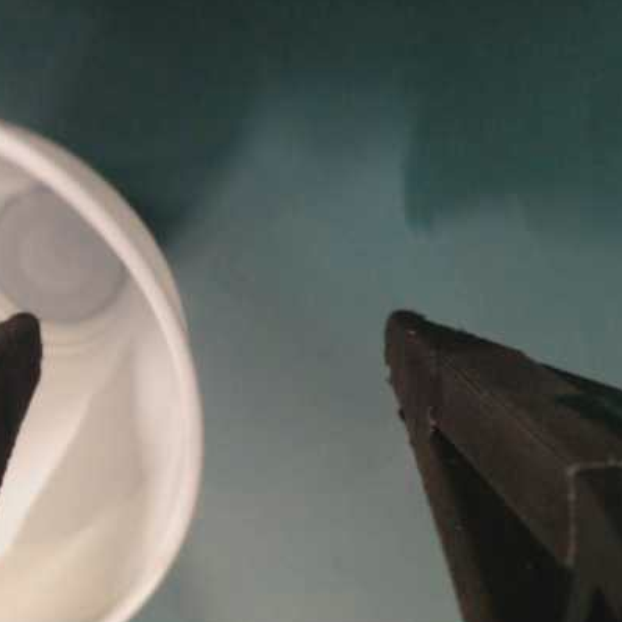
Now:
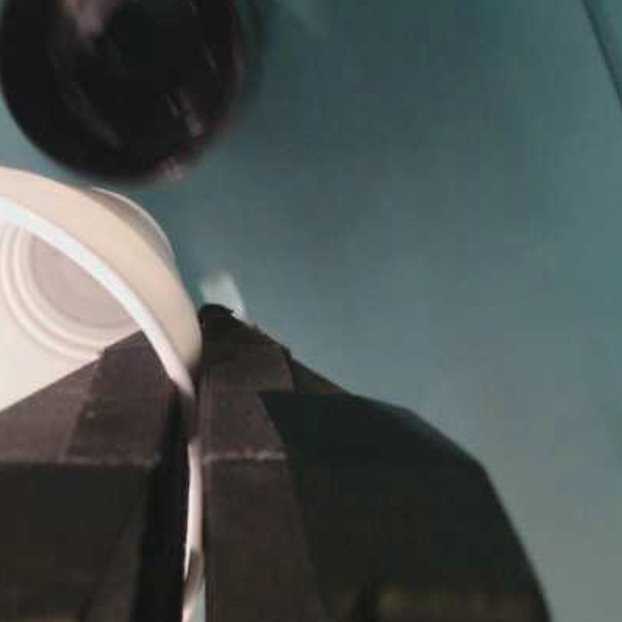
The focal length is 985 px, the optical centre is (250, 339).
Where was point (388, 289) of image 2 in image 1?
[345, 183]
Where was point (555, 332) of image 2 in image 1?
out of view
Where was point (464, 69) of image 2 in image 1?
out of view
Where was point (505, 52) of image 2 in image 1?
out of view
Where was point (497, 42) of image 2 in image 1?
out of view
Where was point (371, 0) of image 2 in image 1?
out of view
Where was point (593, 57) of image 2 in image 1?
out of view
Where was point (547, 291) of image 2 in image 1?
out of view
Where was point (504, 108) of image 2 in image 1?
out of view
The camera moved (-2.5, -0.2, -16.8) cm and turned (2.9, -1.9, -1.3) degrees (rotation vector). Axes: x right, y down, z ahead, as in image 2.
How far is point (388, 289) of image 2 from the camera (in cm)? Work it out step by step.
Match in image 1: (345, 183)
Lens distortion: small
With the camera's turn undone = (345, 183) rotated by (-2.9, 1.9, 1.3) degrees = (380, 236)
Shift in y = 236 - 289 = -53 px
Pixels from centre = 236 - 339 = -103 px
Depth = (focal length * move down - pixels from centre * move ahead) / shift = (985 * (-0.2) - (-103) * (-16.8)) / (-53) = (-197 - 1730.4) / (-53) = -1927.4 / (-53) = 36.4 cm
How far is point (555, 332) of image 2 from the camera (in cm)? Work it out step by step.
Match in image 1: out of view, so can't triangulate
Depth by eye ≈ 35.8 cm
